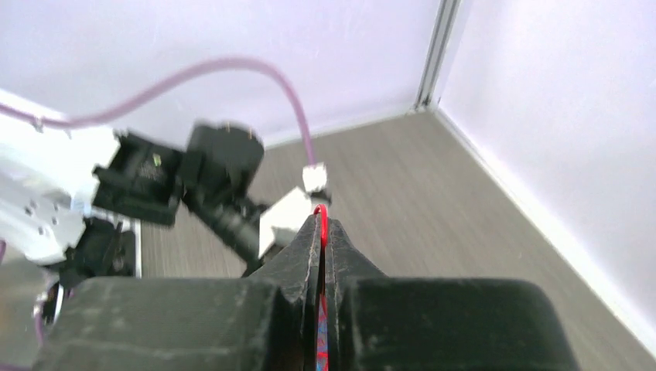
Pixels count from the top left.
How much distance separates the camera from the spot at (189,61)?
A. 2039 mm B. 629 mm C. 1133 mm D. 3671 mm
B. 629 mm

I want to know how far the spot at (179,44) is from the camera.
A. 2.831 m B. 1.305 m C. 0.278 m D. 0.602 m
D. 0.602 m

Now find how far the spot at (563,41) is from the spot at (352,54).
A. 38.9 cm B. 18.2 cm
A. 38.9 cm

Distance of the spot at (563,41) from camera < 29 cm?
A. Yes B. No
B. No

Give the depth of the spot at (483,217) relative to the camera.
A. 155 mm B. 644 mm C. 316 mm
B. 644 mm

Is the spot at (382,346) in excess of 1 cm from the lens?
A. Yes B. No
A. Yes

